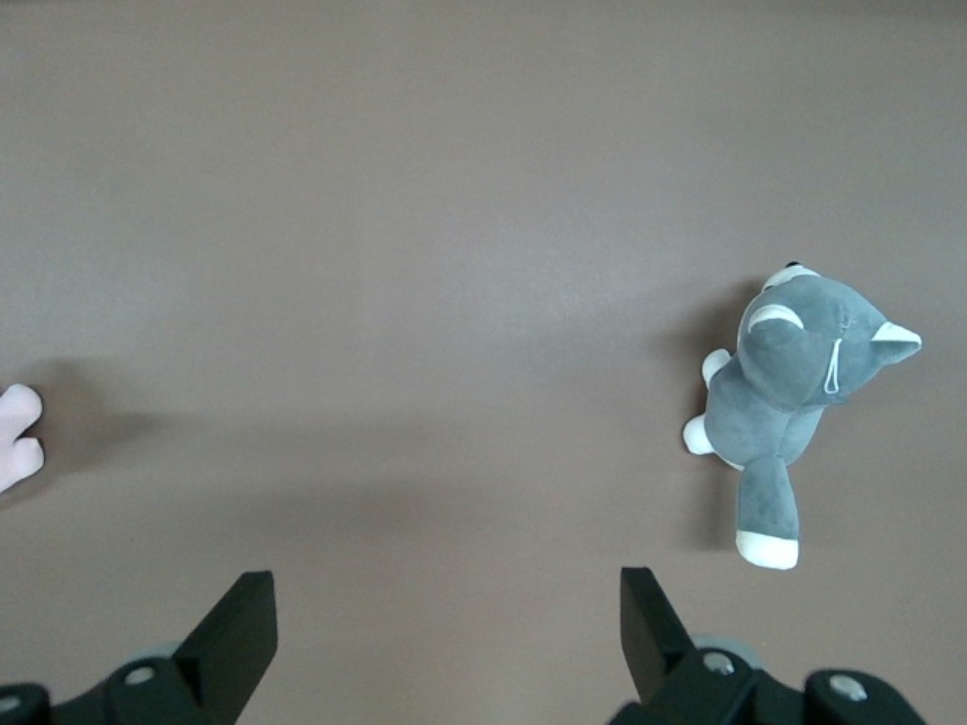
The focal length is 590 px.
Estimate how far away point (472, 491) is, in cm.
62.0
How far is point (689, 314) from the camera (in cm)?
61.7
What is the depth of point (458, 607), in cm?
62.6
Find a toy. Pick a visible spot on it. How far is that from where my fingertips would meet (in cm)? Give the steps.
Where the fingertips would meet: at (448, 577), depth ≈ 16.4 cm
Toy: at (21, 453), depth ≈ 57.9 cm
Ahead = object depth − fingertip depth = 57.9 − 16.4 = 41.5 cm
Right of the fingertips ≈ -45.5 cm
Down from the fingertips ≈ 2.9 cm
Distance = √(ahead² + right² + down²) = √(41.5² + (-45.5)² + 2.9²) = 61.7 cm
